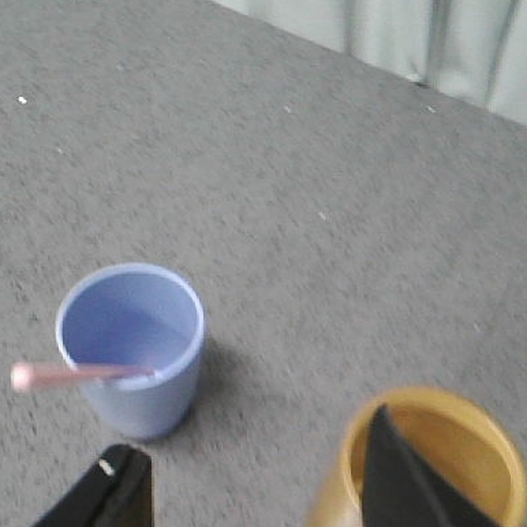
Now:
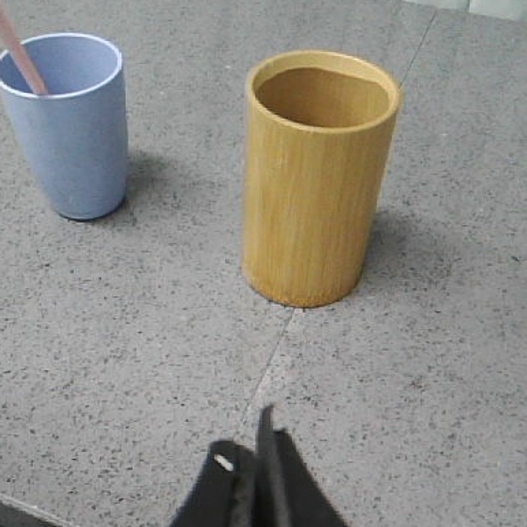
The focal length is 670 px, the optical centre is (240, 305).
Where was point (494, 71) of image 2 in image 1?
out of view
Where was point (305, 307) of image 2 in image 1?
out of view
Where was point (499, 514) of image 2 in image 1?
out of view
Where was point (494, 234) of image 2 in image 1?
out of view
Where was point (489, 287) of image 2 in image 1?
out of view
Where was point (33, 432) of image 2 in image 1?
out of view
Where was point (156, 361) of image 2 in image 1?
out of view
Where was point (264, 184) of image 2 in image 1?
out of view
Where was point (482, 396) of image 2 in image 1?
out of view
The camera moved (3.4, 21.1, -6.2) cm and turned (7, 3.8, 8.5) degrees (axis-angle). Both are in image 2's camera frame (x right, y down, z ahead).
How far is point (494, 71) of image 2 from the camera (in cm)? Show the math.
Match in image 1: out of view, so can't triangulate
Depth: about 62.9 cm
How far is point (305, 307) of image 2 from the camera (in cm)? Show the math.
Match in image 1: out of view, so can't triangulate
Depth: about 42.6 cm
